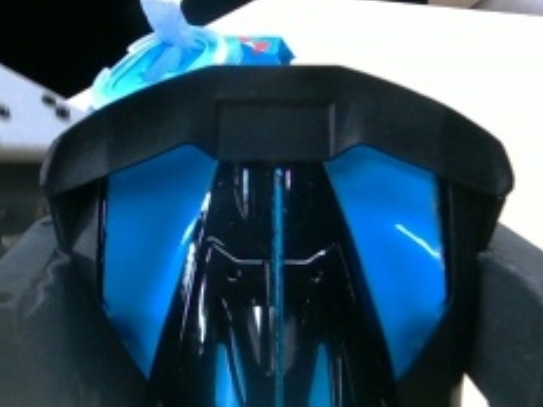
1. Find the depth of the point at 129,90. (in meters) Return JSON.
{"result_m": 0.325}
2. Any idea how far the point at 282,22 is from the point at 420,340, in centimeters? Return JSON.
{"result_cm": 53.7}
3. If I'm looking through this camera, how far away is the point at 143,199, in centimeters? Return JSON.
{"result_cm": 7.1}
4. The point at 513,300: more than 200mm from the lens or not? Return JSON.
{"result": false}
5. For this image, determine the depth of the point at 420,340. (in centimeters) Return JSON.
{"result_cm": 7.8}
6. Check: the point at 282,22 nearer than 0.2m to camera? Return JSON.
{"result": false}
